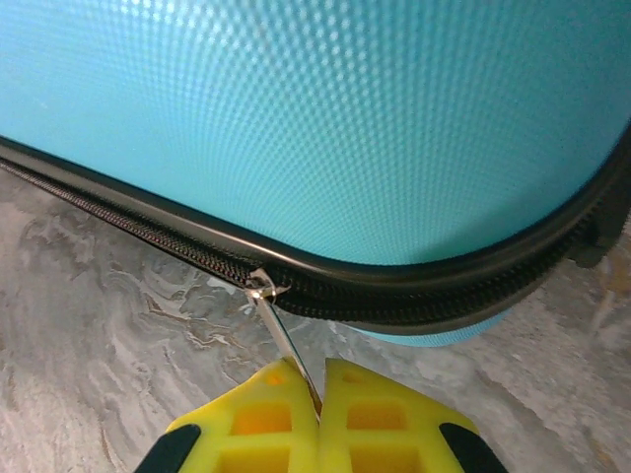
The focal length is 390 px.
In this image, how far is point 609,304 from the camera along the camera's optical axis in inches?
6.28

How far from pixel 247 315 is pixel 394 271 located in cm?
15.5

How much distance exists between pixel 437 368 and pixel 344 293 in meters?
0.11

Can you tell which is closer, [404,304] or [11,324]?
[404,304]

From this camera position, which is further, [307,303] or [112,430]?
[112,430]

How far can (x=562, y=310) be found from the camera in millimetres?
164

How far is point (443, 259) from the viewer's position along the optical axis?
76mm

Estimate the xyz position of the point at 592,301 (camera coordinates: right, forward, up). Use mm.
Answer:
(117, 162, -27)

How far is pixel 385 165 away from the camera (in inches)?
2.36

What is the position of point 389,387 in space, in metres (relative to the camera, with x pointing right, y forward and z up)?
(0.015, 0.076, -0.030)

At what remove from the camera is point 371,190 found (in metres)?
0.06

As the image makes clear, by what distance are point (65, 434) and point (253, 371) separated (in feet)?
0.42

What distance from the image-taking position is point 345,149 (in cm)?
5.9

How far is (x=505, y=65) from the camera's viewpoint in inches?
1.94

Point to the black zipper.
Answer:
(137, 232)

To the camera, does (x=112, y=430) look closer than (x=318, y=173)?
No

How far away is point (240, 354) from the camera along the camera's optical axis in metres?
0.21

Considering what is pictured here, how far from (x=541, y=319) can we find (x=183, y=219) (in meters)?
0.16
